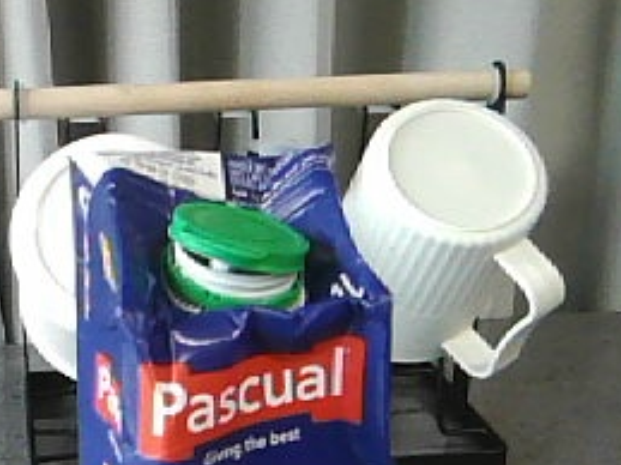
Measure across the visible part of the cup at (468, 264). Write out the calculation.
Real span: about 12.0 cm
Endpoints: (416, 103), (502, 367)
Span in the image = sqrt((502 - 416)^2 + (367 - 103)^2) = 278 px
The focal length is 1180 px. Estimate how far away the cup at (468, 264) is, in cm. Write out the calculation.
Distance from the camera = focal length * real span / span in the image = 1180 * 12.0 / 278 = 50.9 cm
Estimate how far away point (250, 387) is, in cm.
24.4
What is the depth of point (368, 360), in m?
0.25
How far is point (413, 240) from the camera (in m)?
0.48
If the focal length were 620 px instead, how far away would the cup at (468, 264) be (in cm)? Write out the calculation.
Distance from the camera = focal length * real span / span in the image = 620 * 12.0 / 278 = 26.8 cm
